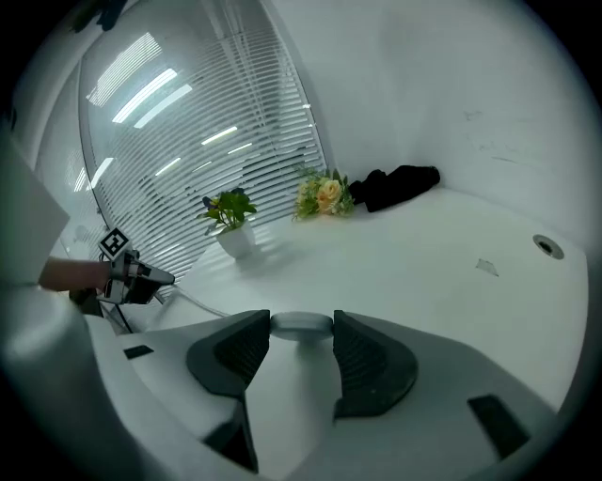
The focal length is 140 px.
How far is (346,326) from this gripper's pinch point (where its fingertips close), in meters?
0.047

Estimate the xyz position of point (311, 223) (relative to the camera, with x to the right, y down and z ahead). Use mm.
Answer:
(27, -47, 365)

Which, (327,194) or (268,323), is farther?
(327,194)

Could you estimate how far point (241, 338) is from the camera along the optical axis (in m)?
0.061

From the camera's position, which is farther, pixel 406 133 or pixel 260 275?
pixel 406 133

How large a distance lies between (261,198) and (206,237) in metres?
0.275

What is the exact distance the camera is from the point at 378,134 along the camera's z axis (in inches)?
15.47

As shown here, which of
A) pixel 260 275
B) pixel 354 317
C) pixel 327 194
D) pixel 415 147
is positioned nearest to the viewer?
pixel 354 317

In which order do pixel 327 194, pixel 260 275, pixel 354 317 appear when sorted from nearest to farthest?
pixel 354 317
pixel 260 275
pixel 327 194

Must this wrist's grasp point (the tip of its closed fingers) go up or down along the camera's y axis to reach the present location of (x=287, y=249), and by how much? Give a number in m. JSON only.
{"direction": "up", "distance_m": 0.036}

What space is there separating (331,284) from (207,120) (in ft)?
2.009

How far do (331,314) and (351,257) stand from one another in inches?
3.69

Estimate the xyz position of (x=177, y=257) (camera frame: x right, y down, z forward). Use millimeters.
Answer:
(-563, 76, 527)

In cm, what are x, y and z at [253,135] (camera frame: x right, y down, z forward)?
(-16.0, -35.4, 40.2)

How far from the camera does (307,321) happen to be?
0.086 m

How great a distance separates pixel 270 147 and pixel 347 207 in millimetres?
336

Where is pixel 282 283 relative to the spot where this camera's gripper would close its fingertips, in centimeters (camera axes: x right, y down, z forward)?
(-2.0, 0.8, 9.4)

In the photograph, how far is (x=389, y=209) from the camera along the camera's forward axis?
294mm

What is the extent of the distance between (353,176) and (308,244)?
34.3cm

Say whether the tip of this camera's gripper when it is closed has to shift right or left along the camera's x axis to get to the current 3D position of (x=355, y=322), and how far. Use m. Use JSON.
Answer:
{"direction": "right", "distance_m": 0.037}

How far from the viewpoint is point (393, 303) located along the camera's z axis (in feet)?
0.395

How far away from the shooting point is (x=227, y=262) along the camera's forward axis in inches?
12.39

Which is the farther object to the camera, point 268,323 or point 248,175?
point 248,175

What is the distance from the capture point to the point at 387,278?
0.149m

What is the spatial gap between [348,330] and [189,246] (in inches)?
26.49

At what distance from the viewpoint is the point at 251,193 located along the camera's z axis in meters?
0.476

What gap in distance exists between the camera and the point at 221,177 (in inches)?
17.23
